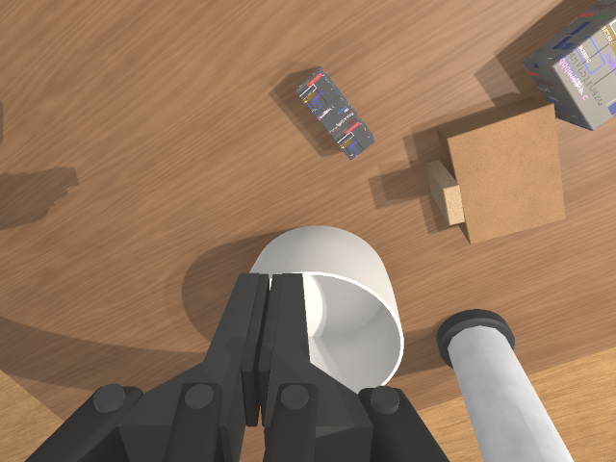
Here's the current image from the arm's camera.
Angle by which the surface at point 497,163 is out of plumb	90°
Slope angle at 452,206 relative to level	1°
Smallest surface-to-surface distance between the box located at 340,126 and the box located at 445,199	2.5 inches
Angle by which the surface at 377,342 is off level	88°
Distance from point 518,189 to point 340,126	6.9 inches
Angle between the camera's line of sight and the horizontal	63°
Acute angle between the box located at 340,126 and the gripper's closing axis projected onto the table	49°
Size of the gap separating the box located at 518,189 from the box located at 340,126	2.5 inches
